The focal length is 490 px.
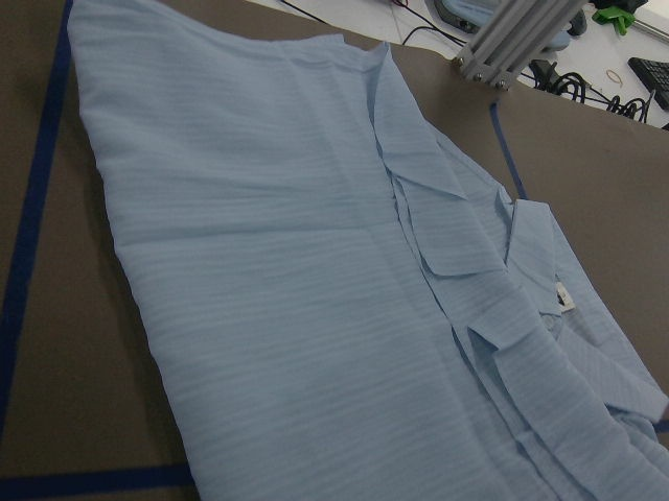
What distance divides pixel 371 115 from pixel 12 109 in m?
0.265

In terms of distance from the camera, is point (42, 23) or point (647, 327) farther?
point (647, 327)

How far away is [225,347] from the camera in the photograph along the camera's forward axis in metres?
0.273

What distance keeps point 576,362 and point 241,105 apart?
1.061 ft

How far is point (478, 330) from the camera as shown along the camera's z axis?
1.148 ft

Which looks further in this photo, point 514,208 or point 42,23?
point 514,208

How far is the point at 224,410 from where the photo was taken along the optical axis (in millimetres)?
254

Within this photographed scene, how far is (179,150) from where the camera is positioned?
309 millimetres

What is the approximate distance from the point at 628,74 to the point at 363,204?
38.16 inches

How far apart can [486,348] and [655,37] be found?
132.0cm

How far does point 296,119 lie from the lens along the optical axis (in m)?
0.379

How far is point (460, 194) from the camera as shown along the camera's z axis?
0.416 metres

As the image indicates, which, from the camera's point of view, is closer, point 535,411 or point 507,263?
point 535,411

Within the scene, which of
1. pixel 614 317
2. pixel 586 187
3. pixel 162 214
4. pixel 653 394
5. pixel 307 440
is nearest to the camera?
pixel 307 440

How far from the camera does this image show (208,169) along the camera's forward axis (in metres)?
0.319

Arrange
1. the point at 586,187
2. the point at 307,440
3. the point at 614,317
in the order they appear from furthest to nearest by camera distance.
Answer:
the point at 586,187, the point at 614,317, the point at 307,440

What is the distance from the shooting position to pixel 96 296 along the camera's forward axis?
0.848ft

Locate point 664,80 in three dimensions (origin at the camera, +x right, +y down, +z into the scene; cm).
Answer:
(72.7, -38.2, 106.7)

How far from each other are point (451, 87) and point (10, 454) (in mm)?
477

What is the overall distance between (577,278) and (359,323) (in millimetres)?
241

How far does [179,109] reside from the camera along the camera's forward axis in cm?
31.6

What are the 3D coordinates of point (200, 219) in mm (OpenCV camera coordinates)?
(-85, -21, 305)

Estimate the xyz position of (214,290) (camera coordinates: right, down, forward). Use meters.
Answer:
(-0.071, 0.022, 0.288)
